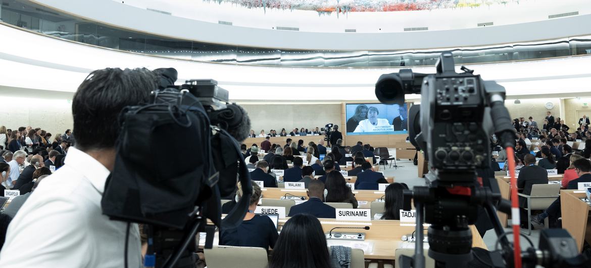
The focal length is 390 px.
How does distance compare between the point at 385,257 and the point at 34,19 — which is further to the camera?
the point at 34,19

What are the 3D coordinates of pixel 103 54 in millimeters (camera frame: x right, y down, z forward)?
(-5974, -2479, 12117)

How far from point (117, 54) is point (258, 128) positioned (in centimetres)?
1014

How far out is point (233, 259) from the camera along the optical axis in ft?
9.95

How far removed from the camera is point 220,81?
666 inches

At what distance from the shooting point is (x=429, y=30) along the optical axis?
62.3ft

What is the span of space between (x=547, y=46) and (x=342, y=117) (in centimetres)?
958

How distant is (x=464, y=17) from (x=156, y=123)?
67.8 feet

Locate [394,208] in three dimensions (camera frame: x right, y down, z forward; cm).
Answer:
(114, 86, 450)

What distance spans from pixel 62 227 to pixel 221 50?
1539cm

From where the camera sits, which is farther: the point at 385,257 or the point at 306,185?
the point at 306,185

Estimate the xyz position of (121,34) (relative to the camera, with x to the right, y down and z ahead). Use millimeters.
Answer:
(-5608, -3215, 12531)

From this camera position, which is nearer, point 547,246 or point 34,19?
point 547,246

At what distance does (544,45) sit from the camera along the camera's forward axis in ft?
52.1

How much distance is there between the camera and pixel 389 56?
17.7 meters

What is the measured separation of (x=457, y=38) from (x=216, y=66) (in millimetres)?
10482

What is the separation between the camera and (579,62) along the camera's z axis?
15875 millimetres

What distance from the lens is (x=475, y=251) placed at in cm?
171

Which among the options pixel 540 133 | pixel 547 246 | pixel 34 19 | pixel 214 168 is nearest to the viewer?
pixel 547 246

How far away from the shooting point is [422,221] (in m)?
1.25

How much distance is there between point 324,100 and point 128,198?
66.8ft

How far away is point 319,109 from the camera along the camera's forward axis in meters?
22.3

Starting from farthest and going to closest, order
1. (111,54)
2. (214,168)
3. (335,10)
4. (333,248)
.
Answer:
(335,10)
(111,54)
(333,248)
(214,168)
